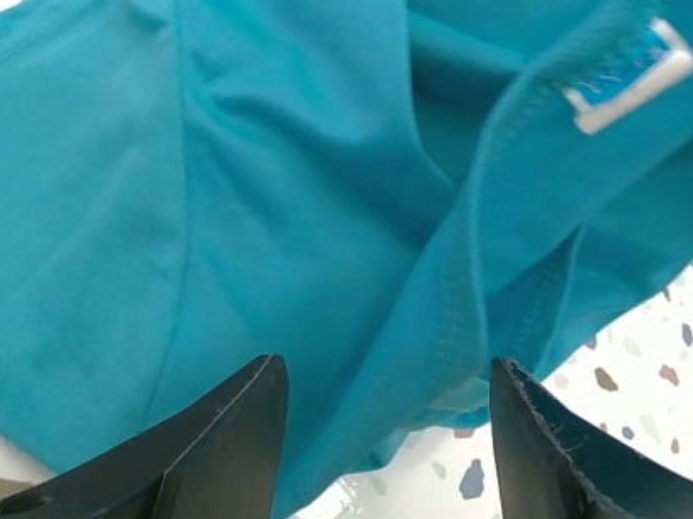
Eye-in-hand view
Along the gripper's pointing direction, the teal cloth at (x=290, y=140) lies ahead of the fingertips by 10 cm.
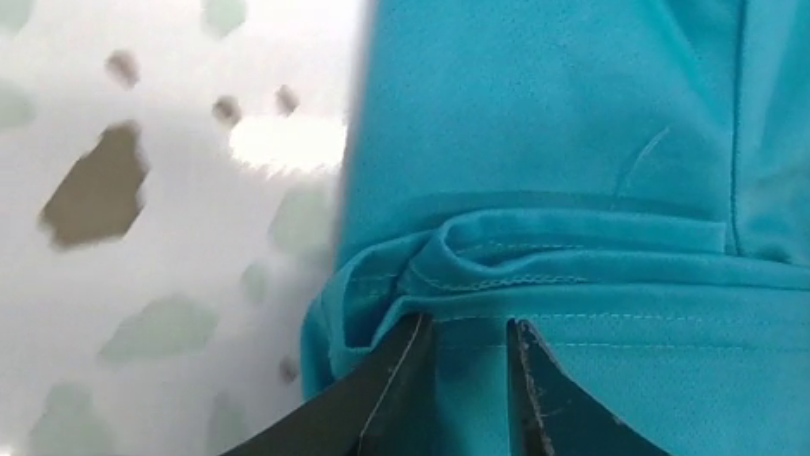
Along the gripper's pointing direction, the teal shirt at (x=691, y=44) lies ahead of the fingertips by 7 cm.
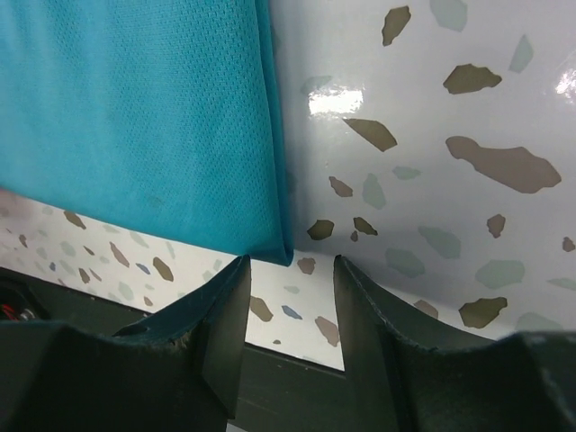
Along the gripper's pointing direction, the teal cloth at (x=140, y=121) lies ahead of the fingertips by 3 cm.
